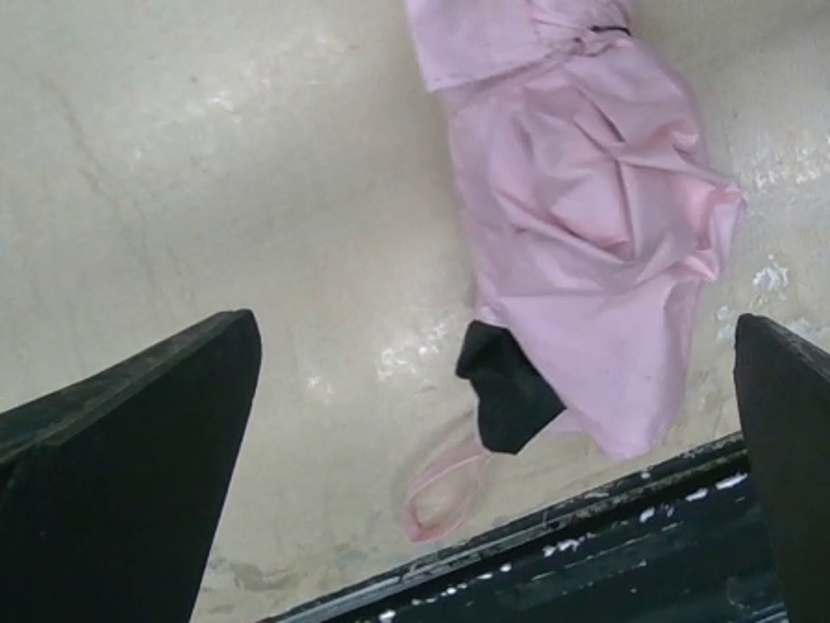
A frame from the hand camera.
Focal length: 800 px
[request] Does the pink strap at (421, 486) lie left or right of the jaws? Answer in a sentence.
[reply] The side of the gripper that the pink strap at (421, 486) is on is the left.
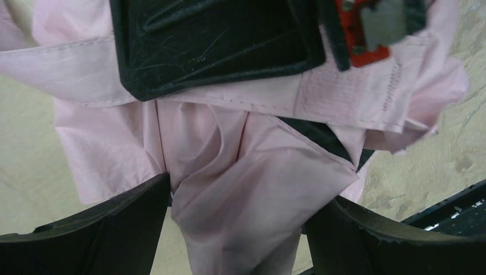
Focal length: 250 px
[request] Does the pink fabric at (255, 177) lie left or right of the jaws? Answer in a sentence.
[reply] The side of the gripper that the pink fabric at (255, 177) is on is the right.
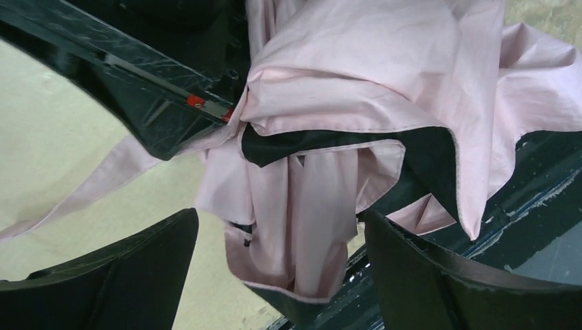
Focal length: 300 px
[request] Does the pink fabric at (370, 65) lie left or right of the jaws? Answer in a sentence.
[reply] The side of the gripper that the pink fabric at (370, 65) is on is the right.
